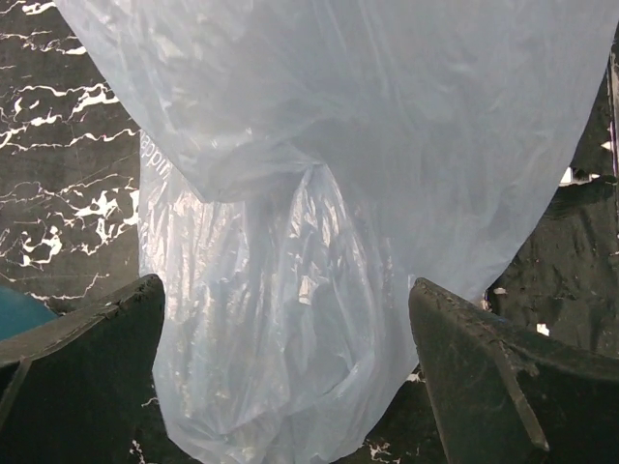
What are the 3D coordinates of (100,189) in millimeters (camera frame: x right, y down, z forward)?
(-167, -34, 326)

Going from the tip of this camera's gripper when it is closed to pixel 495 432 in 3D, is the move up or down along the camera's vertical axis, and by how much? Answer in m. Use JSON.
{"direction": "down", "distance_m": 0.023}

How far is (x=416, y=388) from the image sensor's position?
0.235m

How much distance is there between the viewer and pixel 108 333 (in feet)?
0.330

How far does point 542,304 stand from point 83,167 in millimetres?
343

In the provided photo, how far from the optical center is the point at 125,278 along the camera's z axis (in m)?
0.300

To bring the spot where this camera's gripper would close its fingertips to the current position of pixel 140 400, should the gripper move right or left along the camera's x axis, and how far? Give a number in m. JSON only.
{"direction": "left", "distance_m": 0.042}

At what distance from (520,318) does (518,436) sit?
17.1 cm

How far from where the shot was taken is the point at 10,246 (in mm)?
336

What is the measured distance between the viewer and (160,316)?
0.141m

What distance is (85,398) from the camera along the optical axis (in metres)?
0.089

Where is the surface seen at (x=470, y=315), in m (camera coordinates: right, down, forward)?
(0.040, 0.021, 0.106)

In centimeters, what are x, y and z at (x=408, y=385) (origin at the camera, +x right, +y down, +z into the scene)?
(5.6, 8.6, 23.7)

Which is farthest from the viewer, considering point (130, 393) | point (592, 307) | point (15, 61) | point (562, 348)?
point (15, 61)

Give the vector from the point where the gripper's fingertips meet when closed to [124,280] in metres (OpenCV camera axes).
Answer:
(-0.127, 0.017, 0.150)

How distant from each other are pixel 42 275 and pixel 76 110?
0.145m

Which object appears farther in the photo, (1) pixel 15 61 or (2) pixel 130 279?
(1) pixel 15 61

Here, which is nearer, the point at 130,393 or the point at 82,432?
the point at 82,432

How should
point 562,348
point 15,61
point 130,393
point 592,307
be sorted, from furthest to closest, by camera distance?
1. point 15,61
2. point 592,307
3. point 130,393
4. point 562,348

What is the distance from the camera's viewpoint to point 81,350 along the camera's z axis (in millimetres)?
88

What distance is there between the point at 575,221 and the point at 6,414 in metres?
0.263

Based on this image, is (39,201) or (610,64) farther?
(39,201)

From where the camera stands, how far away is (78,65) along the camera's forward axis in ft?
1.202

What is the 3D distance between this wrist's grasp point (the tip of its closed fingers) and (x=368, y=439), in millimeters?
137

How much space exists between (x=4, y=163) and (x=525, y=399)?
434 millimetres

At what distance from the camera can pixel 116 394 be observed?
0.105m

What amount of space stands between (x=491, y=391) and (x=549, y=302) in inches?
6.60
